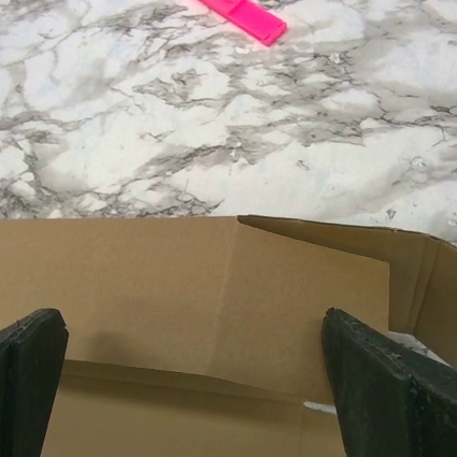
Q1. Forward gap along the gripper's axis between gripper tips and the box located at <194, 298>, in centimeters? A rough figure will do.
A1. 1

